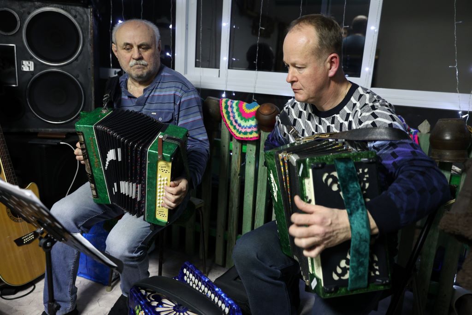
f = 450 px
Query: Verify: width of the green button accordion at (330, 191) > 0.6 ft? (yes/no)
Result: yes
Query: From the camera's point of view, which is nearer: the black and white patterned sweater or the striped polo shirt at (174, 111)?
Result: the black and white patterned sweater
